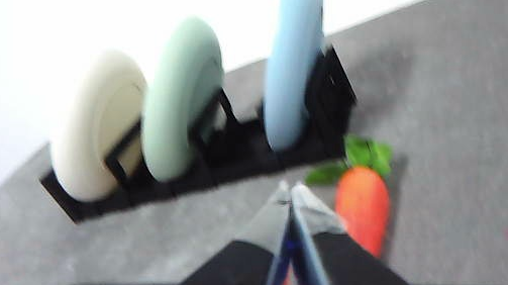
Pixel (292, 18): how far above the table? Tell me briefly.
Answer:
Pixel (292, 18) is 0.153 metres above the table.
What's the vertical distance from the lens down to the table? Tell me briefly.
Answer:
The lens's height over the table is 0.256 metres.
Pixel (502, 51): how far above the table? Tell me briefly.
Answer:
Pixel (502, 51) is 0.000 metres above the table.
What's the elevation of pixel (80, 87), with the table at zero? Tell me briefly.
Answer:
Measured up from the table, pixel (80, 87) is at 0.167 metres.
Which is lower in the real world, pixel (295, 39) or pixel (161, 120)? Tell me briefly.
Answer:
The one that's lower is pixel (161, 120).
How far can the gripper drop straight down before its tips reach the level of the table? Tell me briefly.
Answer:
To bring its tips level with the table, the hand must descend 0.181 metres.
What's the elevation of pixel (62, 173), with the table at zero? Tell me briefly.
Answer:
Relative to the table, the height of pixel (62, 173) is 0.096 metres.
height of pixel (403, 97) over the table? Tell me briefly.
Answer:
Measured up from the table, pixel (403, 97) is at 0.000 metres.
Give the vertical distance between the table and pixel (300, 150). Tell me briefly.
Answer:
Relative to the table, the height of pixel (300, 150) is 0.020 metres.
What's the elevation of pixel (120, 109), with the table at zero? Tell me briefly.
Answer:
Relative to the table, the height of pixel (120, 109) is 0.110 metres.
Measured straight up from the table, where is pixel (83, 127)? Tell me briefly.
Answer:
Pixel (83, 127) is 0.129 metres above the table.
